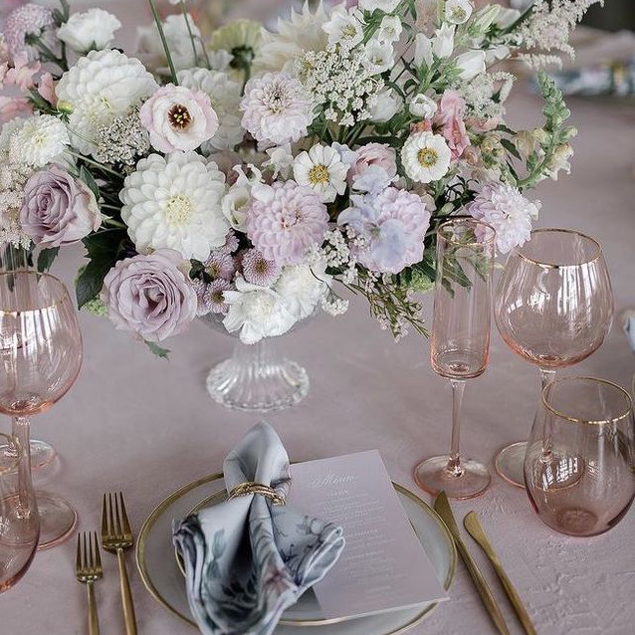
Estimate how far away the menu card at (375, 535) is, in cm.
100.6
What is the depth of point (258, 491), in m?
1.015
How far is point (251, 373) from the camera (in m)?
1.289
